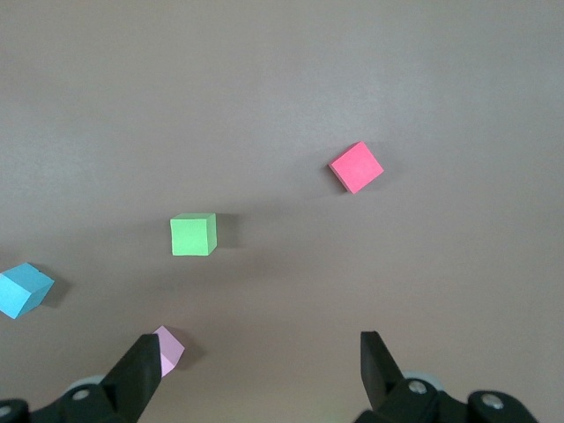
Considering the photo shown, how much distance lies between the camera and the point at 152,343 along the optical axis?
153 mm

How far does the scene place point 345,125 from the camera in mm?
572

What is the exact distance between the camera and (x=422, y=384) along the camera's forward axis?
10.4 cm

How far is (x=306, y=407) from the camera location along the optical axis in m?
0.654

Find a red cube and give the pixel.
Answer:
[357,166]

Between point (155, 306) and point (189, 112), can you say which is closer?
point (189, 112)

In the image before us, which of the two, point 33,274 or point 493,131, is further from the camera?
point 33,274

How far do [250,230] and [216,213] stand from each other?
0.067 metres

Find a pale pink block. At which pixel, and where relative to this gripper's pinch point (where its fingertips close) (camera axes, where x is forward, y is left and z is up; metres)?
(168, 350), offset (0.429, 0.191, -0.181)

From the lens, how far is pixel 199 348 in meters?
0.641

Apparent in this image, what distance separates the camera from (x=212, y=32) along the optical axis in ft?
1.820

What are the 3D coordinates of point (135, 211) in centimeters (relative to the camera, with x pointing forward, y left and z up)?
(60.5, 26.5, 0.2)

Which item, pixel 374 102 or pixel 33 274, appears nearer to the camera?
pixel 374 102

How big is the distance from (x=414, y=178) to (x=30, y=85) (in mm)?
675

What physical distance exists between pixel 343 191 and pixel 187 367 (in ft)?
1.450

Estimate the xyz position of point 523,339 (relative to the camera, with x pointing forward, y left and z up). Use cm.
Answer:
(62.1, -44.1, -23.3)

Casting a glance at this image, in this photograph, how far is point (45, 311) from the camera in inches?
25.12

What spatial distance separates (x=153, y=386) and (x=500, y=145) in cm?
62.7

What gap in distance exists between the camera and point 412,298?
2.016 feet
